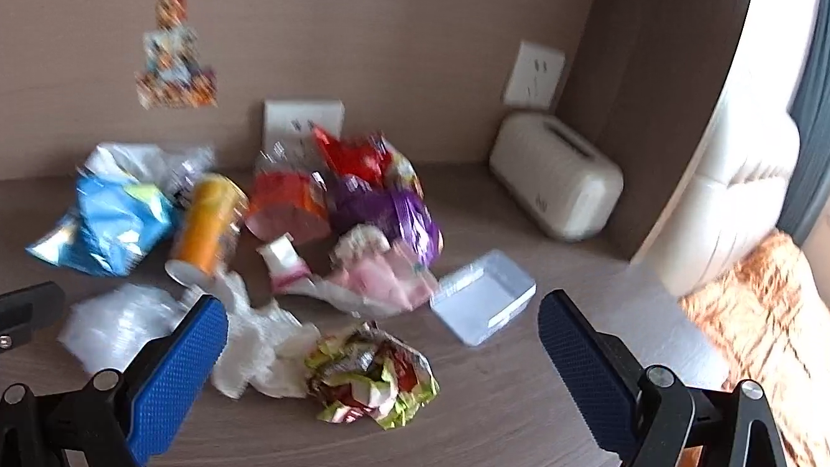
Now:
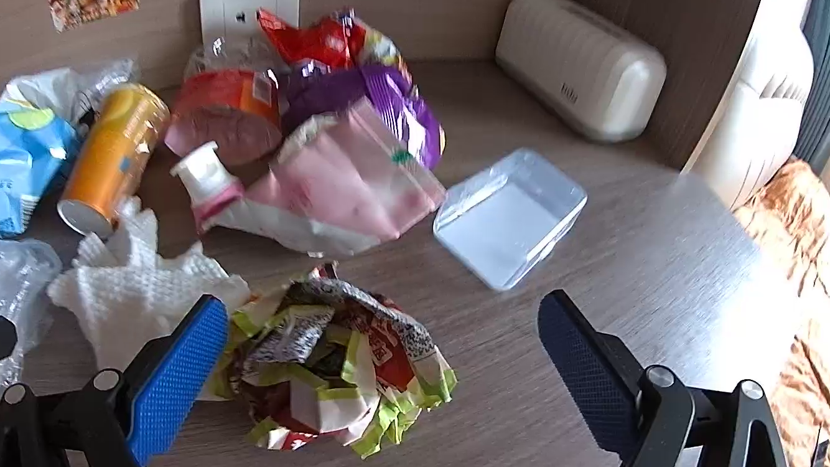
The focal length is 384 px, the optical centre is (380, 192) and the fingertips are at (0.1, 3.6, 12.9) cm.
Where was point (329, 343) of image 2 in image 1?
[374, 363]
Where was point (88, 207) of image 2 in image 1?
[195, 267]
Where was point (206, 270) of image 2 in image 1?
[286, 319]
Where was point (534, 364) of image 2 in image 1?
[488, 390]
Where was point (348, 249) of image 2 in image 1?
[382, 314]
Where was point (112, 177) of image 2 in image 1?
[211, 247]
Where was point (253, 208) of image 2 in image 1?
[329, 286]
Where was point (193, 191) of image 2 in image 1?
[272, 266]
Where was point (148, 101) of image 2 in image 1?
[233, 191]
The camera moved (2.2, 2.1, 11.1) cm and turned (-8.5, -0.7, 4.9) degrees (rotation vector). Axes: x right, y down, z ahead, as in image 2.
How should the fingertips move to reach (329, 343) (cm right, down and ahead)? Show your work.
Match in image 1: (374, 363)
Lens distortion: too large to triangulate
Depth by eye ~ 11.3 cm
Right of the camera ~ -1.6 cm
Down from the camera ~ 4.7 cm
Offset = (right, down, depth) - fingertips = (-1.6, 4.7, 11.3) - (0.1, 3.6, 12.9) = (-1.7, 1.1, -1.6) cm
Between the fingers? yes
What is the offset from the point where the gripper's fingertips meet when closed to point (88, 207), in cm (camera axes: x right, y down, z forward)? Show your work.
Match in image 1: (195, 267)
Lens distortion: too large to triangulate
Depth by eye ~ 15.8 cm
Right of the camera ~ -15.4 cm
Down from the camera ~ 0.8 cm
Offset = (right, down, depth) - fingertips = (-15.4, 0.8, 15.8) - (0.1, 3.6, 12.9) = (-15.5, -2.8, 2.9) cm
Between the fingers? no
